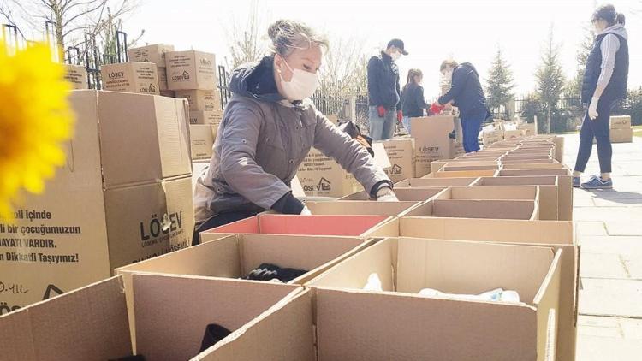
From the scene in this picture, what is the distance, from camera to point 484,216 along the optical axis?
1.97 meters

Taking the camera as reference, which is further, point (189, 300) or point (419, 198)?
point (419, 198)

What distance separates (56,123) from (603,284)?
9.37 ft

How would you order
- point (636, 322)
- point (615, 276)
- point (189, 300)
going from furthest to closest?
point (615, 276)
point (636, 322)
point (189, 300)

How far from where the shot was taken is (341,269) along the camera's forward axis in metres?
1.09

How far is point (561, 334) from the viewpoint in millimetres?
1240

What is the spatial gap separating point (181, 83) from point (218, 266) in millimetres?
5247

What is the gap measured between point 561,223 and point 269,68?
146 centimetres

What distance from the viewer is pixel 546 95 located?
31.6 metres

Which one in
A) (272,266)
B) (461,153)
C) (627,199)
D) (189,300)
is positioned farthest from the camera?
(461,153)

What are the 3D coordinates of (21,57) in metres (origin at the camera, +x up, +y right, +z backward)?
(0.06, -0.14, -0.23)

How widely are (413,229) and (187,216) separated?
1.05m

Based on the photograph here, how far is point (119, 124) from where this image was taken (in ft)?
5.57

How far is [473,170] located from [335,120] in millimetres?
2596

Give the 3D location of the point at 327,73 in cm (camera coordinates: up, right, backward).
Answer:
(427, 26, -1941)

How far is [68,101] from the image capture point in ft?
0.92

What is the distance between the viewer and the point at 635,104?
2614 centimetres

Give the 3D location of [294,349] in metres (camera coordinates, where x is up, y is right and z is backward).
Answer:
(-0.31, -0.05, -0.88)

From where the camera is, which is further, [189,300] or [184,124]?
[184,124]

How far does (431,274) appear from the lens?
1309 mm

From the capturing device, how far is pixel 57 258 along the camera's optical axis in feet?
5.27

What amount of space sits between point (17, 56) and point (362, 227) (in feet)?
4.91

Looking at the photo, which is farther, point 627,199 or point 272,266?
point 627,199
